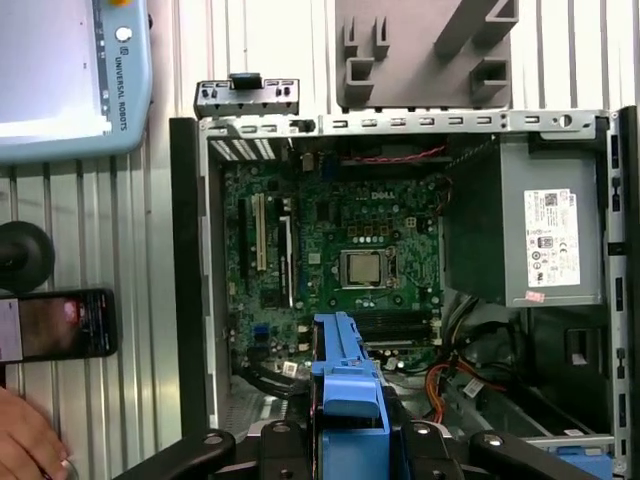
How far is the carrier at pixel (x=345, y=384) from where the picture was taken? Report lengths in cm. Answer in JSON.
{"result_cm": 12.6}

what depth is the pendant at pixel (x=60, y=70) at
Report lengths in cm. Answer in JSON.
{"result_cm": 43.0}

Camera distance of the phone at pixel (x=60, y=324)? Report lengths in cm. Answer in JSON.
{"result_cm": 45.2}

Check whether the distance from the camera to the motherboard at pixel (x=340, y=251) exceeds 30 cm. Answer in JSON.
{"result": true}

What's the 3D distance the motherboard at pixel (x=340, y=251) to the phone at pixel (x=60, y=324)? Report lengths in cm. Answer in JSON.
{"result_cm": 33.3}

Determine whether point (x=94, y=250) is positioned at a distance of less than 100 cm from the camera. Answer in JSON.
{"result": true}

